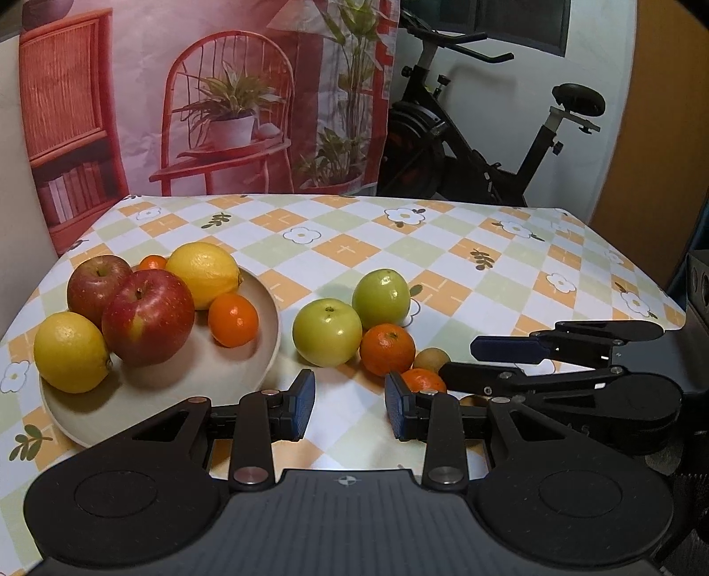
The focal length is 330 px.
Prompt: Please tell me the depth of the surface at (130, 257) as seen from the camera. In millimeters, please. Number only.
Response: 294

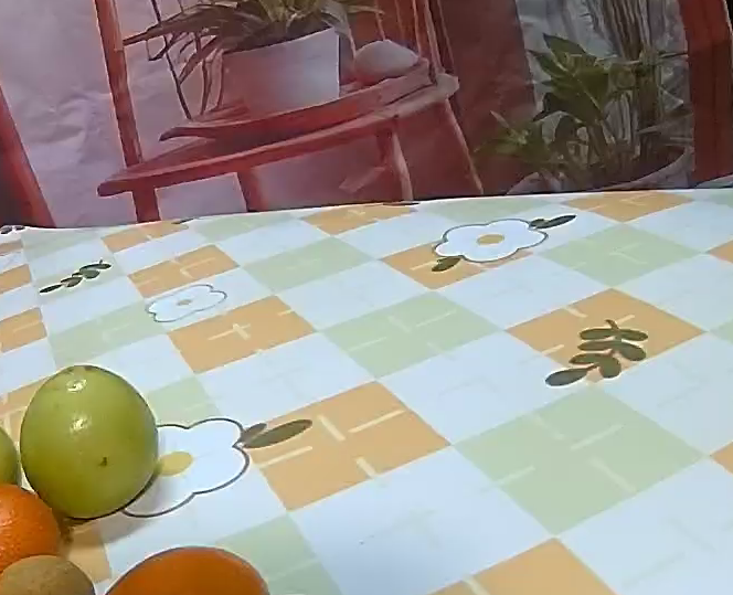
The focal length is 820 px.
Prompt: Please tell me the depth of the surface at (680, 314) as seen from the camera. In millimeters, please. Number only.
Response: 320

